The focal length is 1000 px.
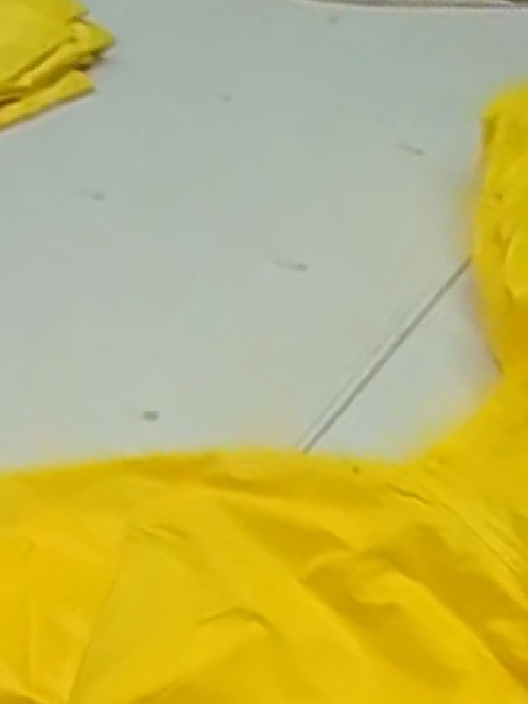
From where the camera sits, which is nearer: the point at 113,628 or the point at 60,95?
the point at 113,628

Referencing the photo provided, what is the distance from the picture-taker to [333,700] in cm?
56.2

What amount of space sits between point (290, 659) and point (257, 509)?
117mm

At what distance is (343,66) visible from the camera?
1169 millimetres

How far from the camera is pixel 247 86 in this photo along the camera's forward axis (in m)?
1.16

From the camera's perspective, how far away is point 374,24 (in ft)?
4.00

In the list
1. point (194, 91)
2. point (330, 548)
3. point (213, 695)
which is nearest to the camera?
point (213, 695)

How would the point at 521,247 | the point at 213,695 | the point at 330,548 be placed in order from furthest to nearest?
the point at 521,247 > the point at 330,548 > the point at 213,695

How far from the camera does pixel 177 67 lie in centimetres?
120.5

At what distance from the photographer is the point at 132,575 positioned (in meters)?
0.63

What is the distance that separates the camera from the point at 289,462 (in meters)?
0.70

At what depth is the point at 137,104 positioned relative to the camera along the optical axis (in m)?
1.16

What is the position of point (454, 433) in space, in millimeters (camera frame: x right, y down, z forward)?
(131, 57, 685)

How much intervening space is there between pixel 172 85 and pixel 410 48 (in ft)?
0.89

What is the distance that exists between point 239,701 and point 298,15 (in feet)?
2.96

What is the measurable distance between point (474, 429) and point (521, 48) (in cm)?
65.1

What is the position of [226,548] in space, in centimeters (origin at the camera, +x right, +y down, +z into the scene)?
(-2.5, 13.0, 64.9)

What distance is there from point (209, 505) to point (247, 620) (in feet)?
0.32

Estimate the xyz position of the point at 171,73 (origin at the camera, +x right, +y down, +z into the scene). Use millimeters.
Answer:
(-105, -310, 1199)

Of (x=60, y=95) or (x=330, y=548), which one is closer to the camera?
(x=330, y=548)

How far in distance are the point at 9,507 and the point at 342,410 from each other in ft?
0.85

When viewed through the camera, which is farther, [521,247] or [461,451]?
[521,247]

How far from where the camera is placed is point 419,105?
111.0 cm
